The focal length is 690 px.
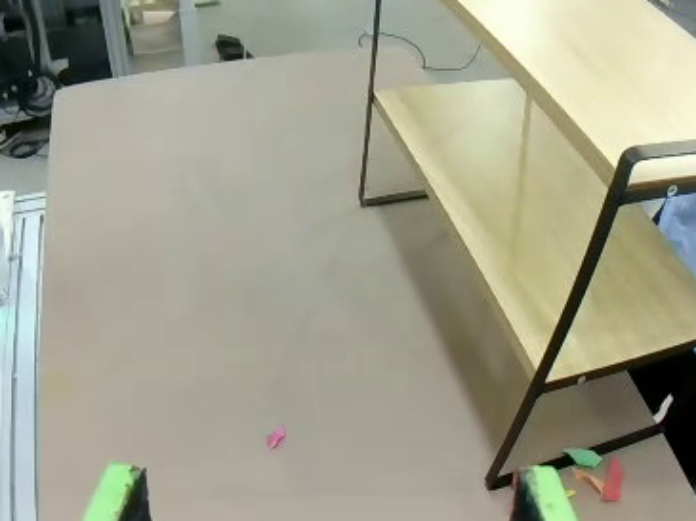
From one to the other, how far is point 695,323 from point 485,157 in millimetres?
259

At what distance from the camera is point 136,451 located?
1.951 feet

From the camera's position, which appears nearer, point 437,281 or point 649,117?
point 649,117

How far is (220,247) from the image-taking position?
789 mm

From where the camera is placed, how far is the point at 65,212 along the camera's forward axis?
2.689 feet

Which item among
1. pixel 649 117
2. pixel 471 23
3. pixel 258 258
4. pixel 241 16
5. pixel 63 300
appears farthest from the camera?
pixel 241 16

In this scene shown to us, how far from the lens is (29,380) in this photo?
0.81m

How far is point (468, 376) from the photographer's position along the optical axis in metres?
0.68

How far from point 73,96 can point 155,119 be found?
16.8cm

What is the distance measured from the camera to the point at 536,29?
18.99 inches

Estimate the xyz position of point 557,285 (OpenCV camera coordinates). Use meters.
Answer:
(0.173, 0.020, 0.550)

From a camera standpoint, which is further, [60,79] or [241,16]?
[241,16]

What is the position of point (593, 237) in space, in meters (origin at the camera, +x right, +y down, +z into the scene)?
(0.142, -0.013, 0.380)

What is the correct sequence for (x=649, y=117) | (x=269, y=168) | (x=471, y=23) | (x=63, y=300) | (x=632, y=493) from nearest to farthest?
(x=649, y=117) < (x=471, y=23) < (x=632, y=493) < (x=63, y=300) < (x=269, y=168)

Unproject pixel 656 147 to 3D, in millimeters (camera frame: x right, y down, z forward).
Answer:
(171, -62, 351)

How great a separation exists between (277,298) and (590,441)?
0.36 meters

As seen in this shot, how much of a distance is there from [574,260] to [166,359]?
403 mm

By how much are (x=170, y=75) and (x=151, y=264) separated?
42.6 centimetres

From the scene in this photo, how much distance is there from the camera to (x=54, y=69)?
88.46 inches

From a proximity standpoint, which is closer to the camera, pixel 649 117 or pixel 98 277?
pixel 649 117

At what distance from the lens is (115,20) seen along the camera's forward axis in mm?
2185

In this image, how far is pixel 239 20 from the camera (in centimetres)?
300.6

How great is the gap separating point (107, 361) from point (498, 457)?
393 millimetres
